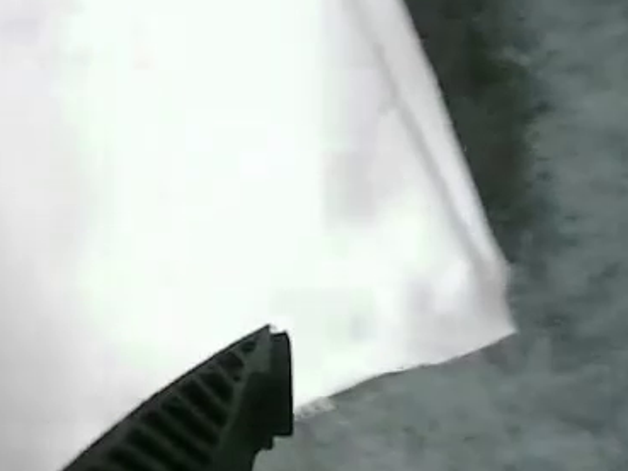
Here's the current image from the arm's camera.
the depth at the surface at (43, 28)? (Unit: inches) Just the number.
6.9

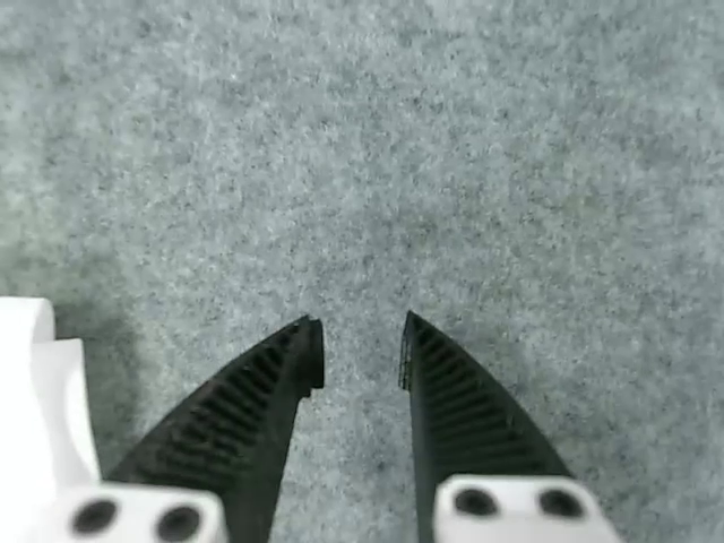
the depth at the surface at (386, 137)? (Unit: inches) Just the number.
5.6

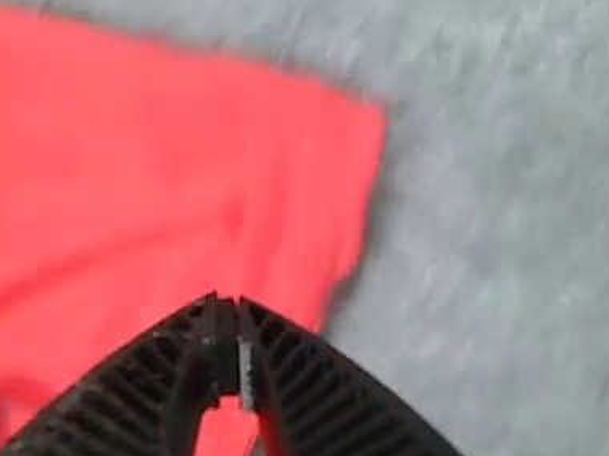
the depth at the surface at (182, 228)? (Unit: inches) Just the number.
9.6

